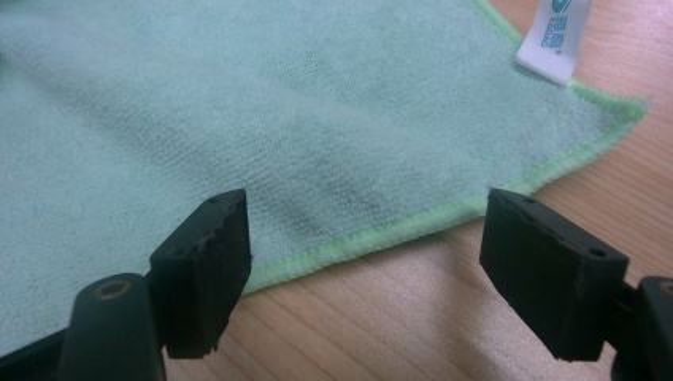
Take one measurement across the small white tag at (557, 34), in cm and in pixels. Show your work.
Actual span ≈ 2.0 cm
Opposite edges: (533, 24), (579, 44)
Span in the image = sqrt((579 - 533)^2 + (44 - 24)^2) = 50 px
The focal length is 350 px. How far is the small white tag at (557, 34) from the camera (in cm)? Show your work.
Depth = focal length * actual span / span in the image = 350 * 2.0 / 50 = 14.0 cm
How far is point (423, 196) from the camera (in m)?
0.098
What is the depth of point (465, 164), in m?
0.102
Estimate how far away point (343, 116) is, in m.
0.116
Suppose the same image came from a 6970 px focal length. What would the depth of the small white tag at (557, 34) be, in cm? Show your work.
Depth = focal length * actual span / span in the image = 6970 * 2.0 / 50 = 278.8 cm
